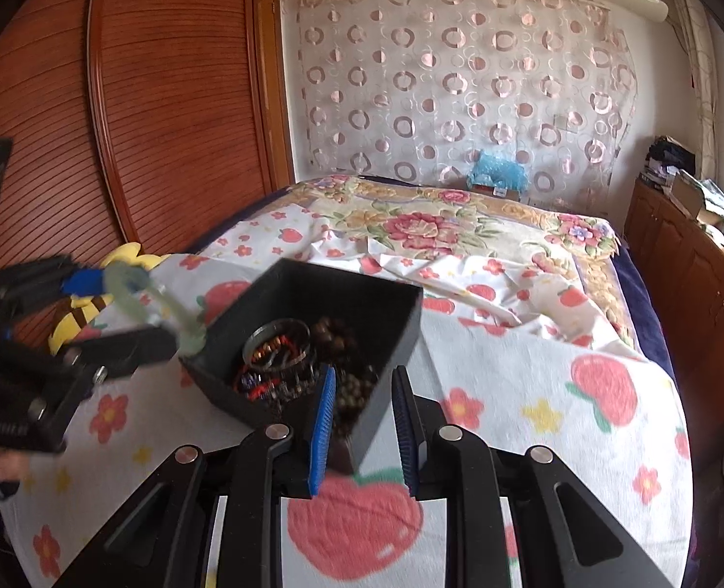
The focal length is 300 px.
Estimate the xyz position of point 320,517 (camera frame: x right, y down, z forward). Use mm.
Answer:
(-25, 131, 140)

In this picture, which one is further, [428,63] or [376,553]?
[428,63]

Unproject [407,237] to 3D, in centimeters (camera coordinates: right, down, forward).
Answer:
(15.1, -18.7, 97.8)

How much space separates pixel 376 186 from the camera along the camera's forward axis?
1.323m

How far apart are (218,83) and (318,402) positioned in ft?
4.024

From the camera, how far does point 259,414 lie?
15.2 centimetres

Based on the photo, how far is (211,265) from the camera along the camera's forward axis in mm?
371

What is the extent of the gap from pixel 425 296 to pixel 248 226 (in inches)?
24.39

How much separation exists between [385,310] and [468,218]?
987mm

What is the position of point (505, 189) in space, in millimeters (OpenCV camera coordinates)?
(870, -640, 1602)

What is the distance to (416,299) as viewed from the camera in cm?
20.1

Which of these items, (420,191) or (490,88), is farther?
(490,88)

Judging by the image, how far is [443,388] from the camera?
210 millimetres

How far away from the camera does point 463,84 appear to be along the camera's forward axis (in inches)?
56.62

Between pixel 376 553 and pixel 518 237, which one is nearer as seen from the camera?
pixel 376 553

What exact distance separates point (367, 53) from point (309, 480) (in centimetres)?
216.7

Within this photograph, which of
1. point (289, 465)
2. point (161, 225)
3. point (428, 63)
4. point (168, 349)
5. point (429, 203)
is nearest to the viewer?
point (289, 465)

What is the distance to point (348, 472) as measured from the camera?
15.8 centimetres

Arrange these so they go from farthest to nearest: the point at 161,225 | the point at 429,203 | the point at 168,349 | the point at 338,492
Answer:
the point at 429,203 → the point at 161,225 → the point at 338,492 → the point at 168,349

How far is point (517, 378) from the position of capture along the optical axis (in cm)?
20.9

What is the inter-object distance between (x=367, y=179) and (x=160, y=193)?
3.070ft

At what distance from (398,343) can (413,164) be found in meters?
1.978

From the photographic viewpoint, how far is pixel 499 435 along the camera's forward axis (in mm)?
173
